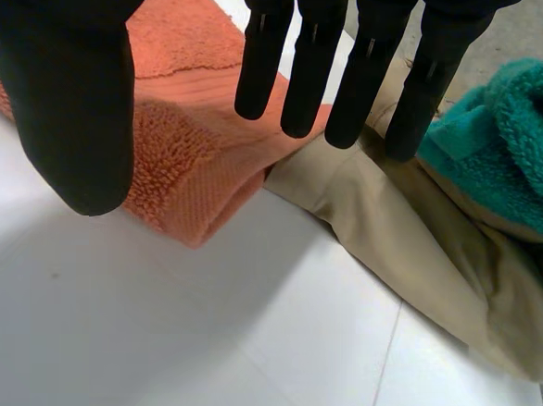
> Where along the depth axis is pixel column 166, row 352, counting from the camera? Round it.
12 cm, roughly.
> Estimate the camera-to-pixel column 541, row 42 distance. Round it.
About 48 cm from the camera.
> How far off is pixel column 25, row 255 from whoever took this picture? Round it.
Around 11 cm.
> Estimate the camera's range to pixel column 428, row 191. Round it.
Depth: 23 cm.
